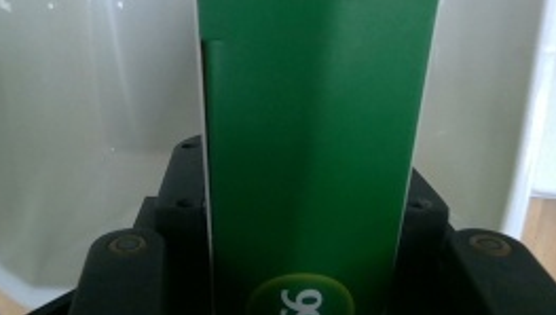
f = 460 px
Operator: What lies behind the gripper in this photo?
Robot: A smooth, pale container with a glossy interior lies behind the gripper.
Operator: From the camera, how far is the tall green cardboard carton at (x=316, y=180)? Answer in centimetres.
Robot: 7.0 cm
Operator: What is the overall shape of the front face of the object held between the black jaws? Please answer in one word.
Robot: Rectangular
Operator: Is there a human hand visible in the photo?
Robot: No, there is no human hand visible in the photo.
